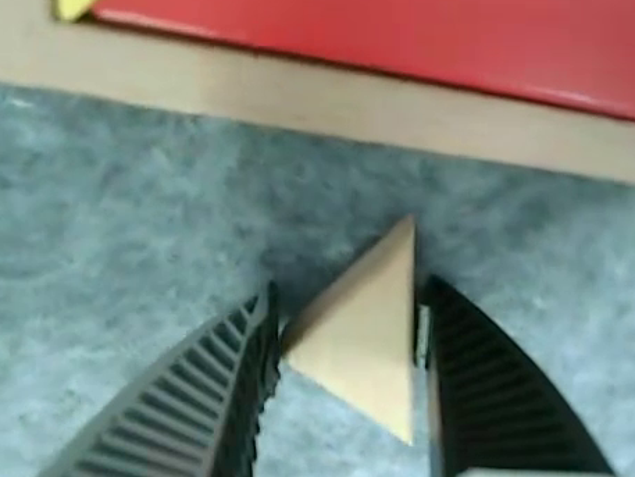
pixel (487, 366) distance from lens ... 3.9 in
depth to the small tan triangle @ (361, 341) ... 4.5 in
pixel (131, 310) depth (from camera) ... 4.9 in
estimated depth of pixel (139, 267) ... 4.7 in
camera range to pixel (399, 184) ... 4.3 in
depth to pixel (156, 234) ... 4.5 in
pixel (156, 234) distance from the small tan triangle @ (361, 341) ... 1.7 in
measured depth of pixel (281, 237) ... 4.6 in
